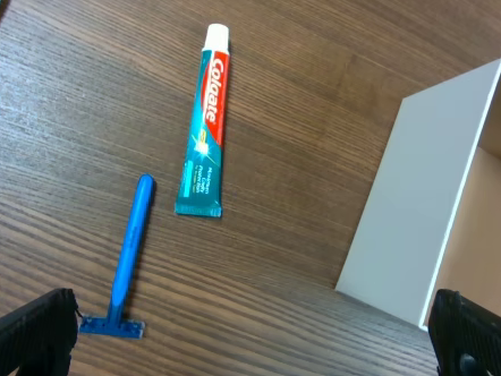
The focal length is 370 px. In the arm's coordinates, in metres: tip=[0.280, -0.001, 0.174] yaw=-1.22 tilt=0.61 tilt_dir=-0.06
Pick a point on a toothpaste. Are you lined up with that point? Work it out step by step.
Toothpaste: pixel (198, 203)
Where the gripper would land if lowered straight down: (185, 246)
Error right in the image ~ 0.008 m
Error up in the image ~ 0.032 m
Image right, in the arm's axes = (cos(yaw), sin(yaw)) = (cos(-1.22), sin(-1.22)) = (0.344, -0.939)
Image up, in the arm's axes = (-sin(yaw), cos(yaw)) = (0.939, 0.344)
Move = error right * image right + error up * image up = 0.008 * (0.344, -0.939) + 0.032 * (0.939, 0.344) = (0.033, 0.003) m
Goal = tip + move = (0.280, -0.001) + (0.033, 0.003) = (0.313, 0.002) m
Distance to move = sqrt(0.033**2 + 0.003**2) = 0.033 m
Lined up (within 0.02 m)? 0.033 >= 0.02, so no
